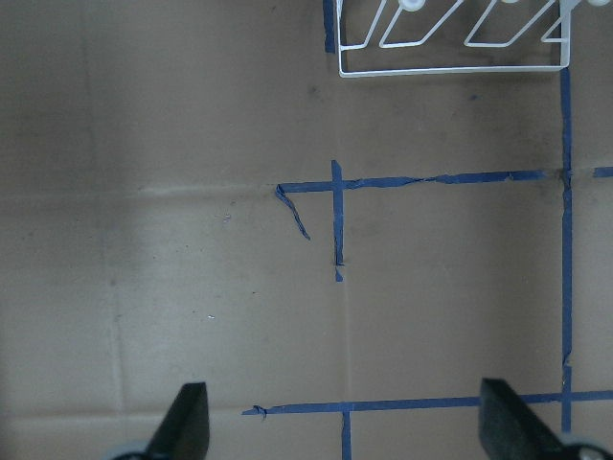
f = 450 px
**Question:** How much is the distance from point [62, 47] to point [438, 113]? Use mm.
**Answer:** ~393 millimeters

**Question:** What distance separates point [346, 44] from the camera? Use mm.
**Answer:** ~452 millimeters

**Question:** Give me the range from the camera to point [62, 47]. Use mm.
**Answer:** ~457 millimeters

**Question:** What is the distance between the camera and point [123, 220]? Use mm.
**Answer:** ~472 millimeters

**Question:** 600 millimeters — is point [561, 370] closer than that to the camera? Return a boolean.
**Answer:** true

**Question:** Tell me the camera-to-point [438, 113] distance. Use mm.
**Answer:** ~458 millimeters

